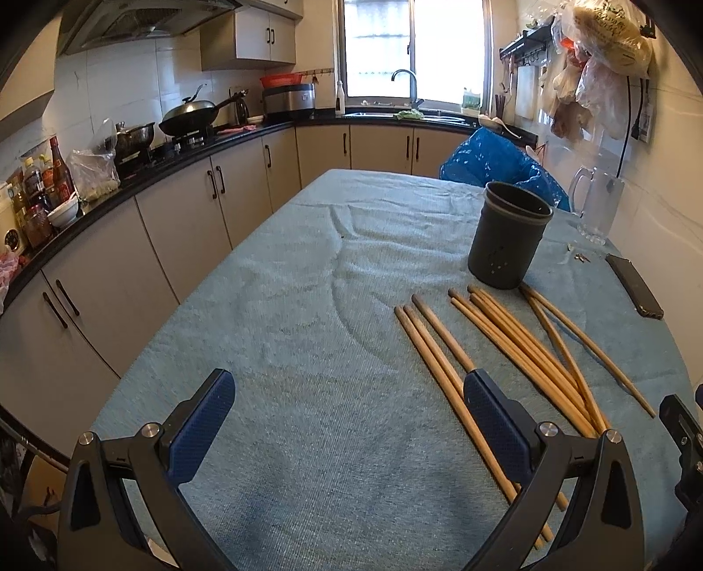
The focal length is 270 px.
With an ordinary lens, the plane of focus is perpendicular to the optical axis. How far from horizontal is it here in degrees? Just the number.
50
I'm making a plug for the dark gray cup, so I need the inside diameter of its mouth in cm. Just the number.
7.2
